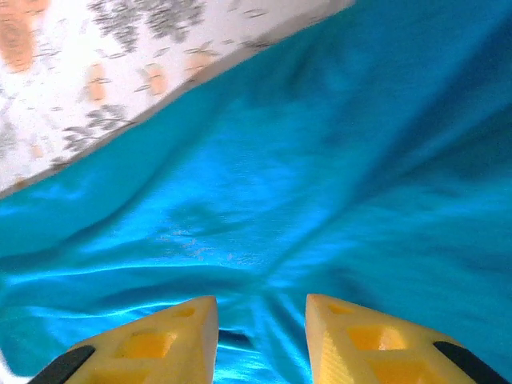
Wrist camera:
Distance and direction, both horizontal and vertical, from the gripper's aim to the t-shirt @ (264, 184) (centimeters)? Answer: right by 0.2, up by 1.6
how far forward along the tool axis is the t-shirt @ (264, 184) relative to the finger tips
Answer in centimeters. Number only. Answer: 5.8
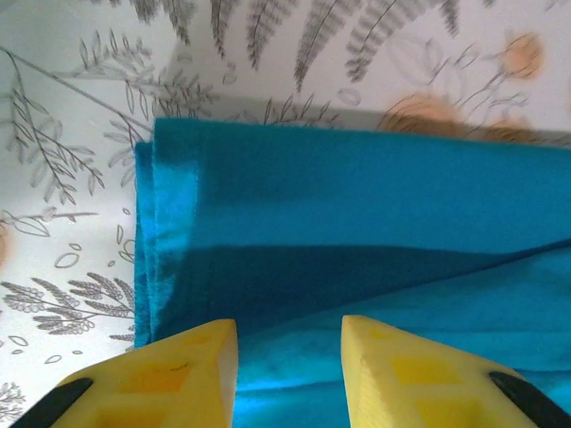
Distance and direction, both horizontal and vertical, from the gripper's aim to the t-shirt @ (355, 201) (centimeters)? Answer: right by 2.5, up by 1.2
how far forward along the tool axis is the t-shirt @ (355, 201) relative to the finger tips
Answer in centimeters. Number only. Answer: 5.4
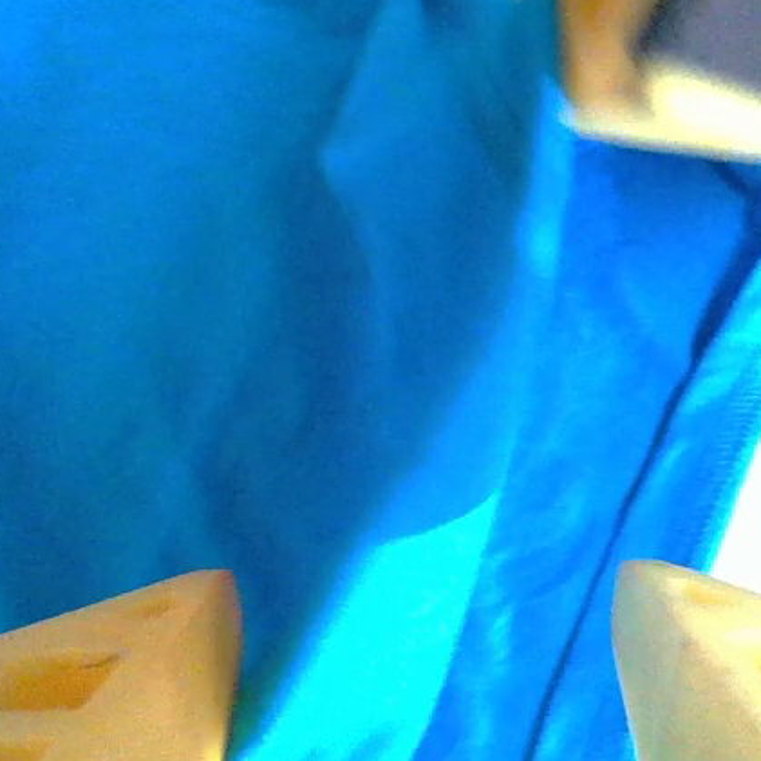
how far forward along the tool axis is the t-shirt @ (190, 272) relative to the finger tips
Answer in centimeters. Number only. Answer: 13.2
